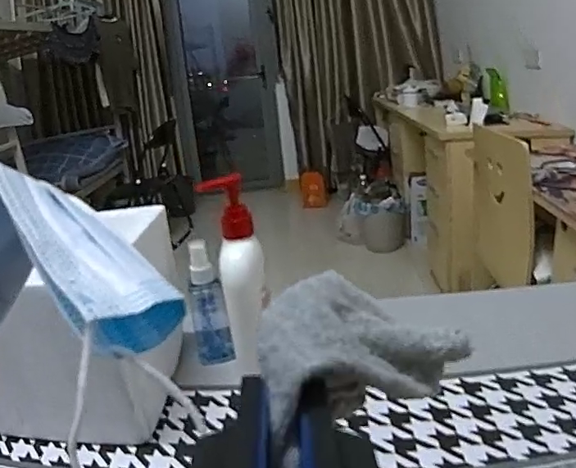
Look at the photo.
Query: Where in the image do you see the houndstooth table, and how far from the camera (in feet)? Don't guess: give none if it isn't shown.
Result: (486, 427), 1.2 ft
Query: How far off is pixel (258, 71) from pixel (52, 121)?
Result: 5.7 ft.
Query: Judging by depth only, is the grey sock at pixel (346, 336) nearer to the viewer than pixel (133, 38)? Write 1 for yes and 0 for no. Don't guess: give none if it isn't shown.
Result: 1
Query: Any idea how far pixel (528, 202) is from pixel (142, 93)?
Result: 11.0 ft.
